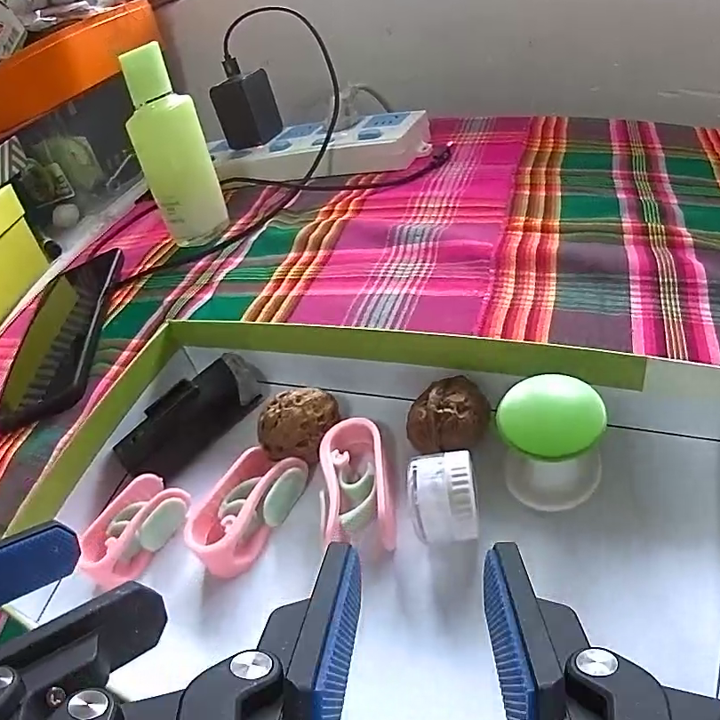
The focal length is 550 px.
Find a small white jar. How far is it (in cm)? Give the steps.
Location: (444, 494)
Opposite edges: (437, 454), (447, 544)
Size in the image = sqrt((447 - 437)^2 + (544 - 454)^2) = 91 px
Physical size ≈ 2.7 cm
Depth = focal length * physical size / size in the image = 550 * 2.7 / 91 = 16.3 cm
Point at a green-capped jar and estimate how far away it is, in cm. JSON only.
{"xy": [552, 414], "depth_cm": 16.0}
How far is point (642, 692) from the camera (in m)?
0.071
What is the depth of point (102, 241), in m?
0.420
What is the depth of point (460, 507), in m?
0.156
